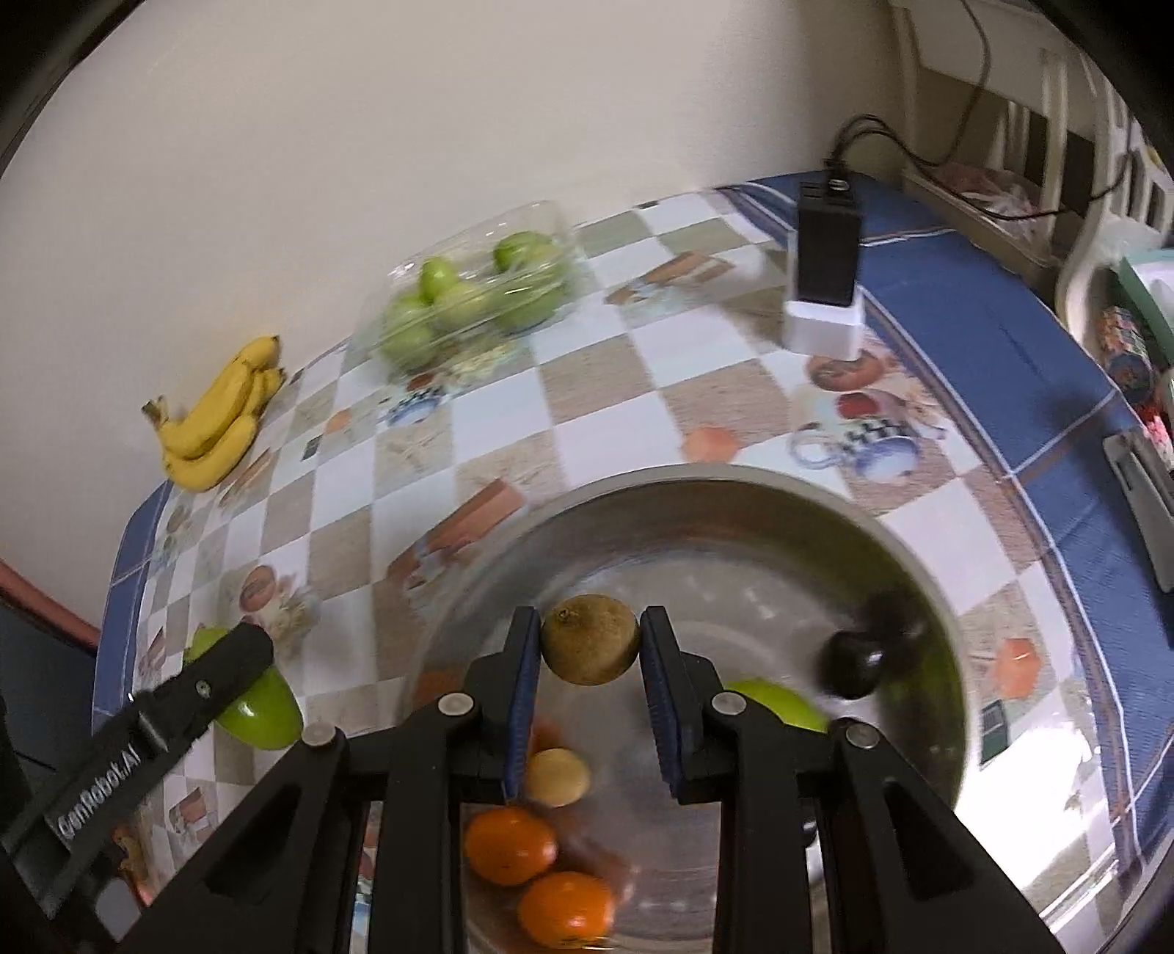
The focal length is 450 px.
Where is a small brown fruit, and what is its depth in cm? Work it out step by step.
Pixel: (588, 634)
Opposite edges: (590, 594), (590, 685)
Span in pixels = 685 - 594 = 91 px
True span ≈ 2.4 cm
Depth = focal length · true span / span in pixels = 450 · 2.4 / 91 = 11.9 cm
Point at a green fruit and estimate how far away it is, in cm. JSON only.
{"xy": [266, 717], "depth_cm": 11.6}
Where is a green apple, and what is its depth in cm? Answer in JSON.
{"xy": [438, 273], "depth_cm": 34.5}
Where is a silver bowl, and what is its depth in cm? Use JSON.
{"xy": [760, 564], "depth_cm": 18.6}
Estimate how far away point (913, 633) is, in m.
0.136
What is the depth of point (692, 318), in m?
0.280
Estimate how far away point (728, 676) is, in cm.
17.2
